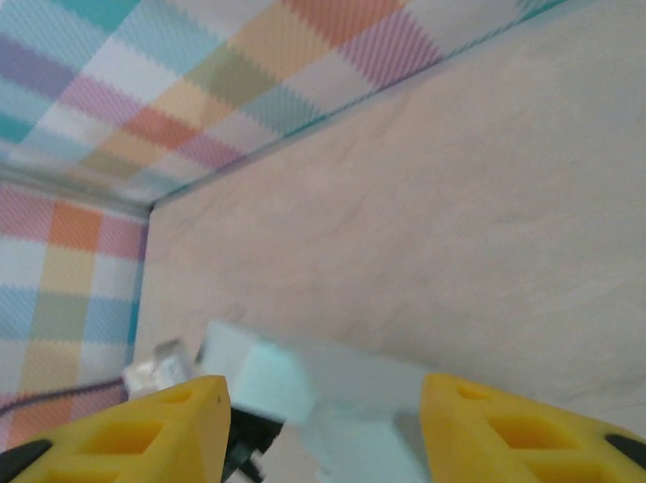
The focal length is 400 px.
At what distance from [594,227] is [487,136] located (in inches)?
5.16

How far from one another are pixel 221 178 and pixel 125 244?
0.32 m

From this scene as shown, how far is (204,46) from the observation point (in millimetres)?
450

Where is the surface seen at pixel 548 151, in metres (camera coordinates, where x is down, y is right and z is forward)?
(-0.080, 0.200, 0.358)

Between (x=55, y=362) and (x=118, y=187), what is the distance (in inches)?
13.64

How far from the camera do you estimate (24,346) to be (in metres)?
0.68

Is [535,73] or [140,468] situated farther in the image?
[535,73]

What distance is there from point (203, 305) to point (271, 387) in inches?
17.68

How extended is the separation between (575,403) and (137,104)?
599 millimetres

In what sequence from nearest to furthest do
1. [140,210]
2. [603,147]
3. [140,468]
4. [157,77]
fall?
1. [140,468]
2. [603,147]
3. [157,77]
4. [140,210]

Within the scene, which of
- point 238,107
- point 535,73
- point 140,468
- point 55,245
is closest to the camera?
point 140,468

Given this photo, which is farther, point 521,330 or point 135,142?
point 135,142

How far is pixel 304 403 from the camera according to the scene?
0.23m

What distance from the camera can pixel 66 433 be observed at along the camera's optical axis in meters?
0.07

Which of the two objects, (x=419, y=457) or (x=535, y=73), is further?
(x=535, y=73)

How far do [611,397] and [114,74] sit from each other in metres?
0.60

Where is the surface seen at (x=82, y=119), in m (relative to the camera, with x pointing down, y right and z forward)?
(-0.180, -0.353, 0.583)

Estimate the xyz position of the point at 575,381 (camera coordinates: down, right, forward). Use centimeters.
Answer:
(10.7, 19.3, 30.8)

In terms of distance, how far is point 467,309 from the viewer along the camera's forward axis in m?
0.37

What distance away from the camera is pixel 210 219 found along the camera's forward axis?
0.69 metres

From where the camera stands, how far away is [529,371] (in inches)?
12.97

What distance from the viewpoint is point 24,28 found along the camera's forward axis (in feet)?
1.40

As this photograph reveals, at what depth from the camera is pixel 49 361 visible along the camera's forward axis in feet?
2.31
